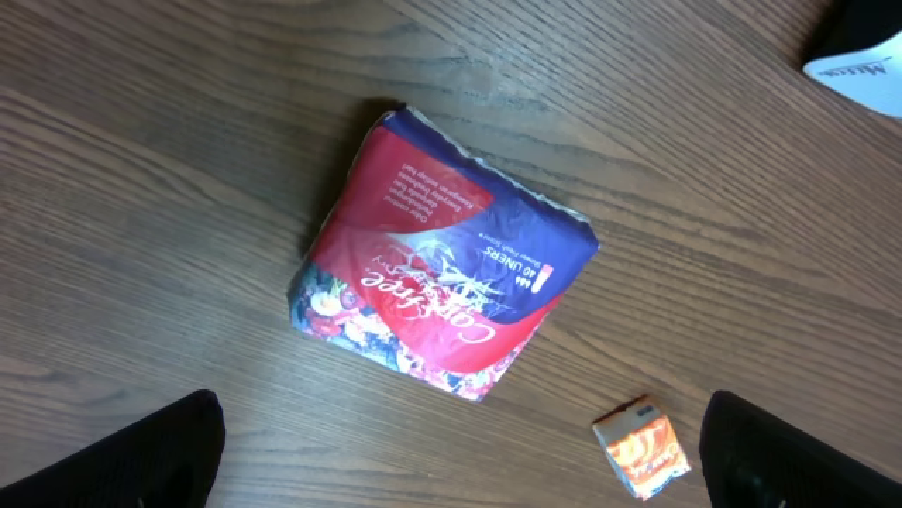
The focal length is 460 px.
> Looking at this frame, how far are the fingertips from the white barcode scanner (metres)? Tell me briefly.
Around 0.290 m, I'd say.
